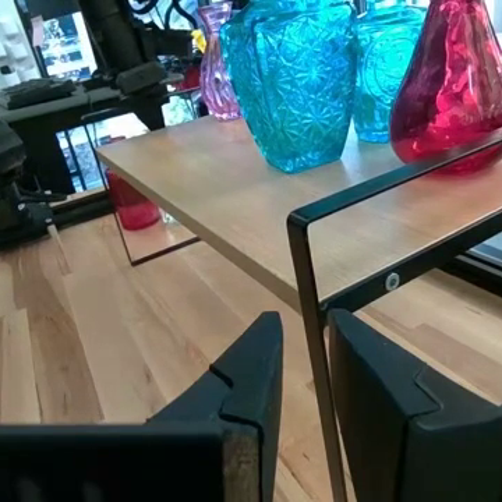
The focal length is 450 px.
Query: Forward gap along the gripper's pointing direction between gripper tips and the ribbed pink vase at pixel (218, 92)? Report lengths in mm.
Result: 406 mm
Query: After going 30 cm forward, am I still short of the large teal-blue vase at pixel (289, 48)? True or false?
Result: false
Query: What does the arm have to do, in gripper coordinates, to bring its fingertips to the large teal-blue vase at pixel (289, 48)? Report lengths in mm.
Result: 4 mm right, 74 mm up, 185 mm forward
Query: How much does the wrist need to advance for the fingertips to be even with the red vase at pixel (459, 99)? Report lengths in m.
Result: 0.144 m
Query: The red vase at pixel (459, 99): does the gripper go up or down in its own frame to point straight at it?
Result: up
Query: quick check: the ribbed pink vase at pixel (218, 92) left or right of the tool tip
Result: left
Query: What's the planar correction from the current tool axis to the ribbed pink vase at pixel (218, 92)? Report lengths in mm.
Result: 58 mm left, 45 mm up
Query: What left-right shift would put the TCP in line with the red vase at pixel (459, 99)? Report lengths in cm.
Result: 8.8 cm right
